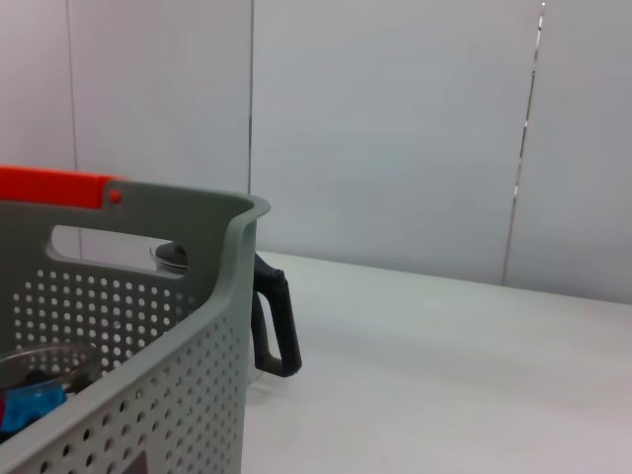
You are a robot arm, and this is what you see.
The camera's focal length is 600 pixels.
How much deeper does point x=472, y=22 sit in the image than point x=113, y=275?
35.8 cm farther.
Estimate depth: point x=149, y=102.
Its depth is about 92.5 cm.
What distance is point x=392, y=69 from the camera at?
It's about 82.0 cm away.
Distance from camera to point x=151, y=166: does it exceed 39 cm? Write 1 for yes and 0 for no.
1
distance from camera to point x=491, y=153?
Maybe 81.5 cm.
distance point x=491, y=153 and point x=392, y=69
Roughly 17.5 cm.
